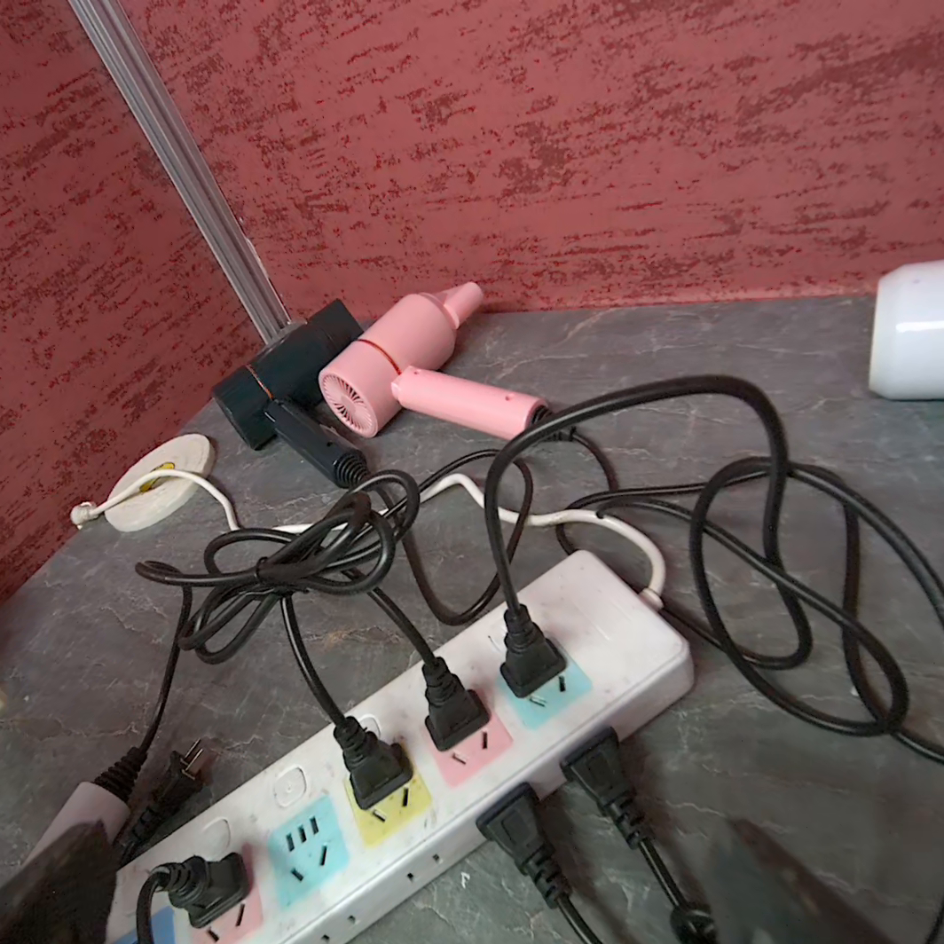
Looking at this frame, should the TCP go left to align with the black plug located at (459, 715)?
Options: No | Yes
No
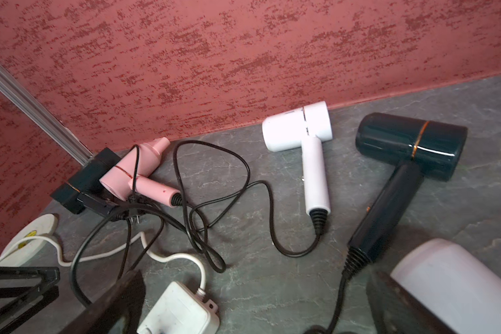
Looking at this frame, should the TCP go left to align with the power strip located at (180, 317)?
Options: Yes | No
Yes
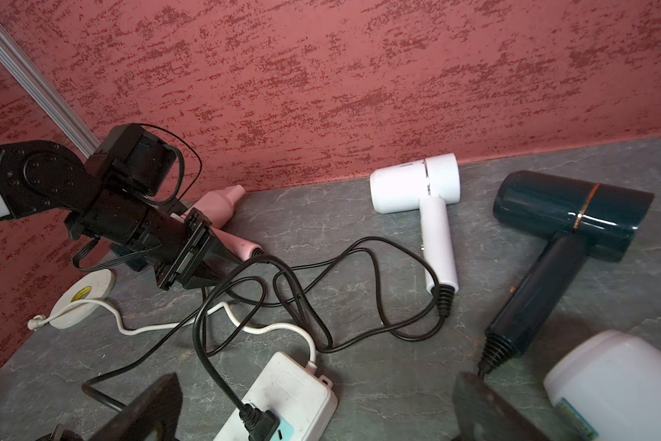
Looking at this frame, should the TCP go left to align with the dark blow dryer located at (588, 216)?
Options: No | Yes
No
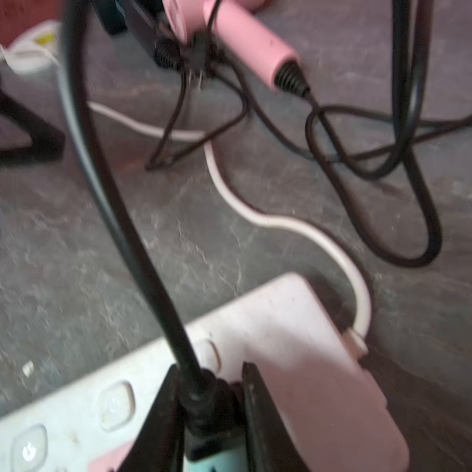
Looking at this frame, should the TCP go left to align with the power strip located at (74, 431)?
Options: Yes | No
Yes
